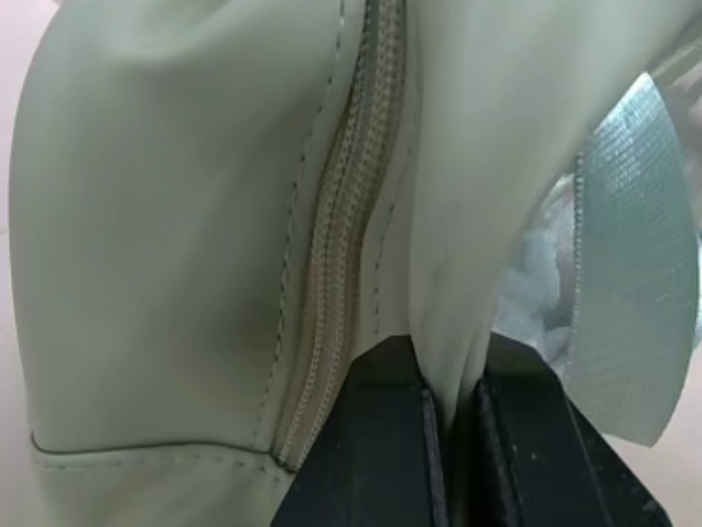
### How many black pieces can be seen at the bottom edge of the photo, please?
There are two black pieces at the bottom edge.

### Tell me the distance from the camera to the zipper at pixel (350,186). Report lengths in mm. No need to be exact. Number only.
102

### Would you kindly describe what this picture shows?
A close-up of a pale green bag-like item with a beige zipper, its material pinched between black gripper jaws, with a grey-green strip and shiny clear material on the right.

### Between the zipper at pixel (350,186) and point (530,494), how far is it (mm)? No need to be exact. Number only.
52

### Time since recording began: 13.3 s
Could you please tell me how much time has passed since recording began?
13.3 seconds have passed since recording began.

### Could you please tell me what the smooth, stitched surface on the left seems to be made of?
Leather or faux leather

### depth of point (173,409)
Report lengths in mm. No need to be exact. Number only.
118

